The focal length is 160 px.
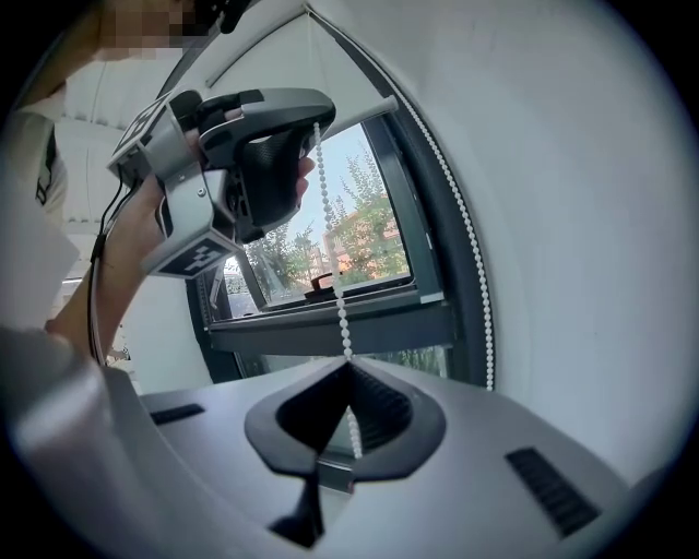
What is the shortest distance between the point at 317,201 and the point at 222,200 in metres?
0.47

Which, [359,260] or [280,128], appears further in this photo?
[359,260]

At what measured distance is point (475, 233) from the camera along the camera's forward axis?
0.16 meters

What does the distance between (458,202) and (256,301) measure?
0.78 m

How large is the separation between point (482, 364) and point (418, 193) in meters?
0.25

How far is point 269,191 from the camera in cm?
12.3

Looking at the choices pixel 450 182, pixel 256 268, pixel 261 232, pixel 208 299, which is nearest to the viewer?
pixel 261 232

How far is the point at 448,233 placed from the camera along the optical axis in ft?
0.56

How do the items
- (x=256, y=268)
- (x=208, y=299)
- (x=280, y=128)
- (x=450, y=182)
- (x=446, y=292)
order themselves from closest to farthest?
(x=280, y=128) < (x=450, y=182) < (x=446, y=292) < (x=208, y=299) < (x=256, y=268)

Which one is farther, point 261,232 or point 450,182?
point 450,182

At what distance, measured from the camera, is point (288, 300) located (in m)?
0.63

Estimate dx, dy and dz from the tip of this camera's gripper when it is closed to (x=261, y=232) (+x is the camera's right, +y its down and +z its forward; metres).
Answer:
(-0.071, -0.092, 0.028)

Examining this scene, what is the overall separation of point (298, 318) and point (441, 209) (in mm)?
290

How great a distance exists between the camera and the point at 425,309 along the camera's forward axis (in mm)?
231

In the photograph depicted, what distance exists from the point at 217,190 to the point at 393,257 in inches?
17.43

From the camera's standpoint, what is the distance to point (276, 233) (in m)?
0.60

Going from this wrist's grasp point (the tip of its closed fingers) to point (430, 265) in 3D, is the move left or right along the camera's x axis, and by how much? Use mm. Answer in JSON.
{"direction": "right", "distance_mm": 119}

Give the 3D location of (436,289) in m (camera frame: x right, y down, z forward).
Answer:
(0.119, 0.020, 0.209)

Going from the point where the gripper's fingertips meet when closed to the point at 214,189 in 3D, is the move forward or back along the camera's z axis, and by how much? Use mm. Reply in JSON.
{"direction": "back", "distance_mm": 30}

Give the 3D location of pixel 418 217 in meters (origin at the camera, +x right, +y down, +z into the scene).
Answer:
(0.098, -0.081, 0.215)

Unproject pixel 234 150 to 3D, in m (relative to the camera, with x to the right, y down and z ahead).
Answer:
(-0.090, -0.098, 0.094)

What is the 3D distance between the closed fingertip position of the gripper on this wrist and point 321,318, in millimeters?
178

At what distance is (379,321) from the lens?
0.842 ft

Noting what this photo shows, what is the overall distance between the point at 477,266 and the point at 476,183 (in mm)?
89

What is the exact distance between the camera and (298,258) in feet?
1.89

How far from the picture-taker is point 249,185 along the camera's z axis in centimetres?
11.7

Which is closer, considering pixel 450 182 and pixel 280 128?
pixel 280 128
